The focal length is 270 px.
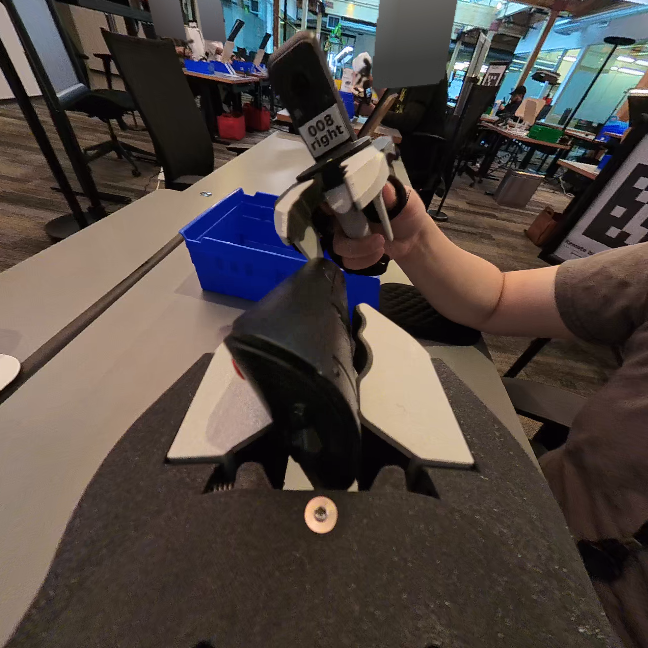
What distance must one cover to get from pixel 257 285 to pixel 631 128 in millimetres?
780

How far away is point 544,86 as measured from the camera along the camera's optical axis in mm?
4034

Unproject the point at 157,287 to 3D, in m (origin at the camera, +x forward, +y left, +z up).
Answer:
(0.431, 0.264, 0.058)

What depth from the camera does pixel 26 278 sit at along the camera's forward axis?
400 millimetres

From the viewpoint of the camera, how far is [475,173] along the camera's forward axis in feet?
13.865

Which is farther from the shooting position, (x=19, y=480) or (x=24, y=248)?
(x=24, y=248)

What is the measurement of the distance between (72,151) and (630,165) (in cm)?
129.2

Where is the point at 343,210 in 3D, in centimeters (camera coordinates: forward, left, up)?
(22.7, -1.6, 9.5)

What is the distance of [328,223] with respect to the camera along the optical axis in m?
0.249

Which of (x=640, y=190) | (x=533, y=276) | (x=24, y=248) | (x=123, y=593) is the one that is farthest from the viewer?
(x=24, y=248)

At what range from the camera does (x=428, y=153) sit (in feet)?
5.765

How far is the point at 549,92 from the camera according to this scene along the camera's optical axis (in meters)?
3.874

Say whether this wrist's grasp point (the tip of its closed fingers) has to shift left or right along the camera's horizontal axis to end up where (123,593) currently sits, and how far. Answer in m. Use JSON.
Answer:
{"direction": "left", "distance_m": 0.029}

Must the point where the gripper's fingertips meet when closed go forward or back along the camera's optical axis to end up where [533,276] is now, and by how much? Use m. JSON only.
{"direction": "forward", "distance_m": 0.207}

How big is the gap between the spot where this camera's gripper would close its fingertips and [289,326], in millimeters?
82

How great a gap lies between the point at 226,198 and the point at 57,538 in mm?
462

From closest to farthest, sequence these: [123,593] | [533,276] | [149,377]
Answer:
[123,593]
[149,377]
[533,276]

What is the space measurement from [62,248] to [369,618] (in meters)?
0.649

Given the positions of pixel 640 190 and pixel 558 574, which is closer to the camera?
pixel 558 574

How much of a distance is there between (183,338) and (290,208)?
272 mm

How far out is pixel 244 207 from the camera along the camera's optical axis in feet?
1.750

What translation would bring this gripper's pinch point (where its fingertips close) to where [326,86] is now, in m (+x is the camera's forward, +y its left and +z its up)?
(0.076, -0.003, 0.185)

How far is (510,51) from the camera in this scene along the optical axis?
4975 millimetres

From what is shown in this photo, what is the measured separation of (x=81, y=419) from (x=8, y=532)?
9.1cm

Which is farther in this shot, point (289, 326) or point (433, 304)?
point (433, 304)

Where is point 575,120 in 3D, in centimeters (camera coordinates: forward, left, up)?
(473.1, -438.4, 353.3)

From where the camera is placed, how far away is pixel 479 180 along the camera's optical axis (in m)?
4.379
